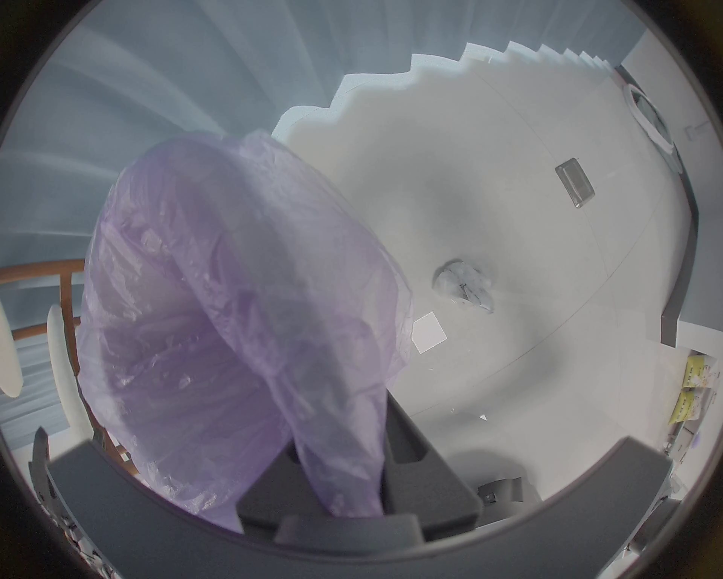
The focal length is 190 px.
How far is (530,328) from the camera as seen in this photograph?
34.4 centimetres

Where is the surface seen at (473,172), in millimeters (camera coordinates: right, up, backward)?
(244, 253, -346)

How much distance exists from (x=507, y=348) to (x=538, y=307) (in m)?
0.117

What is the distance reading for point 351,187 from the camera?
1.306 ft

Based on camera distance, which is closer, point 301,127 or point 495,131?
point 495,131

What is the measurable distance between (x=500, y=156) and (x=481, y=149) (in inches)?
1.93

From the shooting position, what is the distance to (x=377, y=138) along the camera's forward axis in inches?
14.72

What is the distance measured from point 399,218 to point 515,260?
26.7cm

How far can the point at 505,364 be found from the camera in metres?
0.361

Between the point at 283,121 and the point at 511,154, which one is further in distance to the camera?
the point at 283,121

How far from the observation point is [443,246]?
1.227 ft

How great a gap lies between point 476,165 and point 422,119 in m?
0.164

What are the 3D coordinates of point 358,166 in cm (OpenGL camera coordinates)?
(-0.4, 27.6, -39.0)

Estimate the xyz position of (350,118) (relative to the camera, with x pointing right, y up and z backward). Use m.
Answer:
(-0.025, 0.414, -0.377)

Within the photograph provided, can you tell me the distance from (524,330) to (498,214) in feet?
0.846

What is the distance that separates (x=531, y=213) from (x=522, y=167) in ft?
0.370

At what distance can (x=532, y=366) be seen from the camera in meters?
0.346

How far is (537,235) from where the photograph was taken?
32.8cm

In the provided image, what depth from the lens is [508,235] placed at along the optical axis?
34.4 cm

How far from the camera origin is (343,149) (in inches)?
15.38
